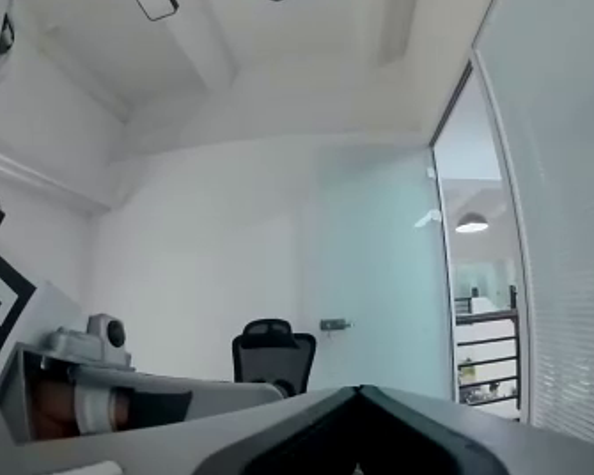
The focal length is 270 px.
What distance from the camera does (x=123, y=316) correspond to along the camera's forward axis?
2.176 meters

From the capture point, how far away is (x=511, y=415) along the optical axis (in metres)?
1.505

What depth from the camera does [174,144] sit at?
2466mm

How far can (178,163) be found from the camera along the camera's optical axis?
2.389 m

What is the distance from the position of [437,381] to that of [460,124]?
1.816 metres

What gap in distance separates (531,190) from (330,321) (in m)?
1.387

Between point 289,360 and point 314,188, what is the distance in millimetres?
1219

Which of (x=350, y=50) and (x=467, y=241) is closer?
(x=350, y=50)

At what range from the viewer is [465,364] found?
5.651ft

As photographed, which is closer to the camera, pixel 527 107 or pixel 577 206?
pixel 577 206

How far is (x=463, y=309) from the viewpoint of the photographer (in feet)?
6.204

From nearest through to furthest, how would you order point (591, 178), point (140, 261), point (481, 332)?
1. point (591, 178)
2. point (481, 332)
3. point (140, 261)

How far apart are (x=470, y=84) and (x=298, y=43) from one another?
1.732 m

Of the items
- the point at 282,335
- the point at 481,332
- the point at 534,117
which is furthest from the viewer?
the point at 481,332

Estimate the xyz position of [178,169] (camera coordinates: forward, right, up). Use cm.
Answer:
(237.5, -106.3, 60.1)

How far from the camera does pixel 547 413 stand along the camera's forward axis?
0.539 m

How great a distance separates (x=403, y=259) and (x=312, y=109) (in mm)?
1493

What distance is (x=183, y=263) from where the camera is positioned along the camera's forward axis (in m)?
2.135

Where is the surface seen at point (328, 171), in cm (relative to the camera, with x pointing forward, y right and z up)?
(203.0, 23.2, 51.2)

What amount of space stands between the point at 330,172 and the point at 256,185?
0.588 m

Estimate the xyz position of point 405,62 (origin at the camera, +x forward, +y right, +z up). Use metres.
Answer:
(2.200, 0.948, 1.713)

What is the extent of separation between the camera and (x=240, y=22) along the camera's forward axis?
2081mm
